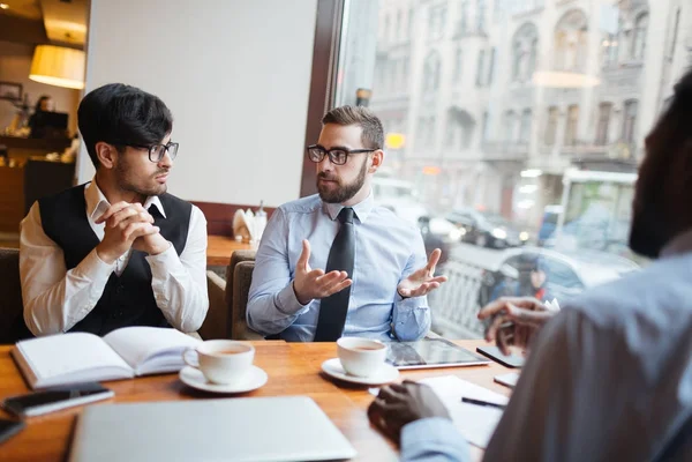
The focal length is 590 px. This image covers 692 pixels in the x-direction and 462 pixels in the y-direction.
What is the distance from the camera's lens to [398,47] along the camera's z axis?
12.3ft

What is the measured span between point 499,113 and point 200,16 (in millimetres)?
1824

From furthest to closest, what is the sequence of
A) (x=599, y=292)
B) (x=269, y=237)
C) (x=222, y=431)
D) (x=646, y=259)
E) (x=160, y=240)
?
(x=269, y=237), (x=160, y=240), (x=222, y=431), (x=646, y=259), (x=599, y=292)

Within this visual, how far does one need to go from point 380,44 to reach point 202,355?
312 cm

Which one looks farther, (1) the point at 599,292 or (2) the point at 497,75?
(2) the point at 497,75

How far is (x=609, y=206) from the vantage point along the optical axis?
2217mm

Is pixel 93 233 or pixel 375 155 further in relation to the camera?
pixel 375 155

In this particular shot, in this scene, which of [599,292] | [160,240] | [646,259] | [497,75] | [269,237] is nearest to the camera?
[599,292]

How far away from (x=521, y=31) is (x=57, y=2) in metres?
5.15

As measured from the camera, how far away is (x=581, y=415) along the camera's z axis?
0.60m

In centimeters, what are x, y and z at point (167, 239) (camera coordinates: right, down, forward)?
(-55, 3, 183)

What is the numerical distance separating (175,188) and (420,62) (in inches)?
66.2

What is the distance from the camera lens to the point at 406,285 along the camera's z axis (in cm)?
180

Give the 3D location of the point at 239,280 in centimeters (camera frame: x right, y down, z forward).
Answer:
(-37, 17, 206)

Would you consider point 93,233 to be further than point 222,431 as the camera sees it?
Yes

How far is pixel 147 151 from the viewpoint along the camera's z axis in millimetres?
1768

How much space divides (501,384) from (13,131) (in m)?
8.63

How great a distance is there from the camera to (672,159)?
67cm

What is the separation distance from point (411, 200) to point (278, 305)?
1.97 m

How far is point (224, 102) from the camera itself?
3568 mm

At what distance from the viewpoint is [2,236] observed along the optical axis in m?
6.72

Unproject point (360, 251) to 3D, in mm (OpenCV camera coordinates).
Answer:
(49, 69, 2008)

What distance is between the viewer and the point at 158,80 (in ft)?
11.2
